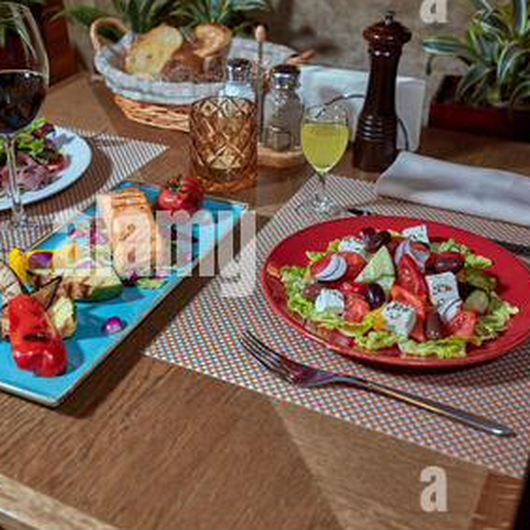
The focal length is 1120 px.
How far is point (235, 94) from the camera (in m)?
1.100
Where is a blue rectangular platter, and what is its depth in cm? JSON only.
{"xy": [87, 316], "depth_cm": 88.4}
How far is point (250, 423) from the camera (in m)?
0.794
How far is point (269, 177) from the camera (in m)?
1.117
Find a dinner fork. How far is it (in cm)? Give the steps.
Position in the image: (327, 378)
Opposite edges: (243, 346), (514, 433)
Apparent size = sqrt((514 - 243)**2 + (433 - 346)**2) = 285 px
True size ~ 21.1 cm
Depth = focal length * true size / apparent size = 1120 * 21.1 / 285 = 82.9 cm
